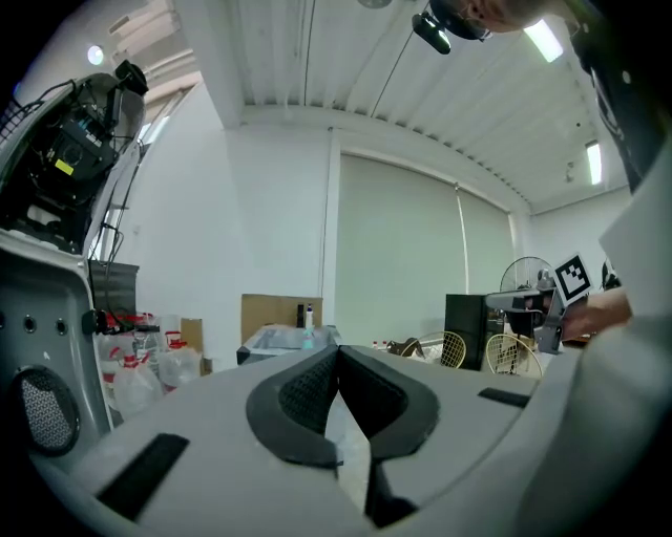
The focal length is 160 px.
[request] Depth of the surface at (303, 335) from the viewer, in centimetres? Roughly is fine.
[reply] The camera is 95 cm from the surface at (303, 335).
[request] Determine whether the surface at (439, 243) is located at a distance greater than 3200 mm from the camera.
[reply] no
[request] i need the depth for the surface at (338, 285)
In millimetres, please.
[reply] 1404 mm, roughly.
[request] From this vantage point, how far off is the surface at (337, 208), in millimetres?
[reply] I'd estimate 1273 mm.
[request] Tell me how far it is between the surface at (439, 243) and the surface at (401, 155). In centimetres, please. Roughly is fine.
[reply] I get 115 cm.
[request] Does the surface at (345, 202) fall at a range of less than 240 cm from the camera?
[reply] yes
